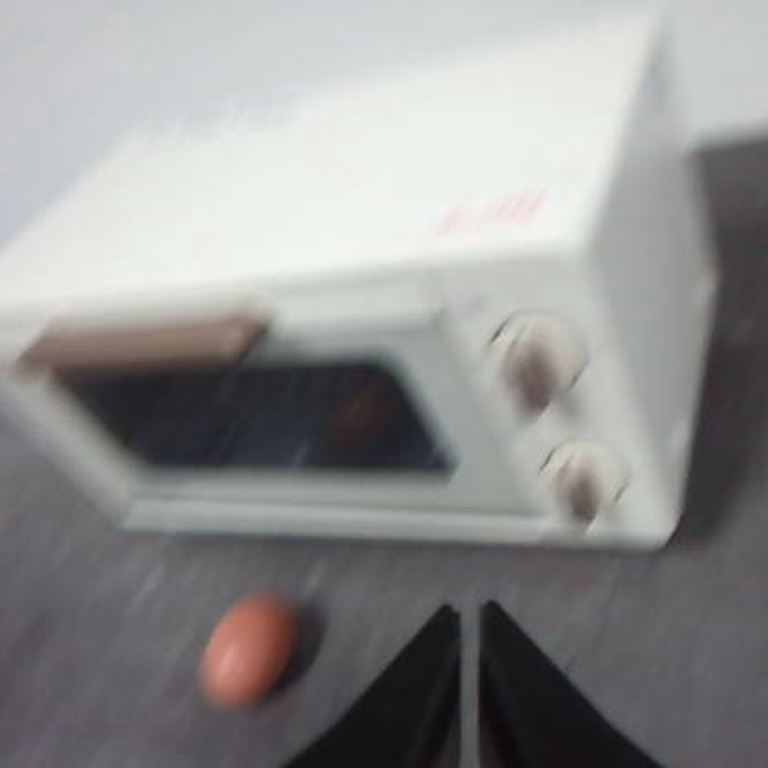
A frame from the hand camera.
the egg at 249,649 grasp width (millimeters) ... 44
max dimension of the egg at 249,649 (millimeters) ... 64
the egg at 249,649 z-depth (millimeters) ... 418
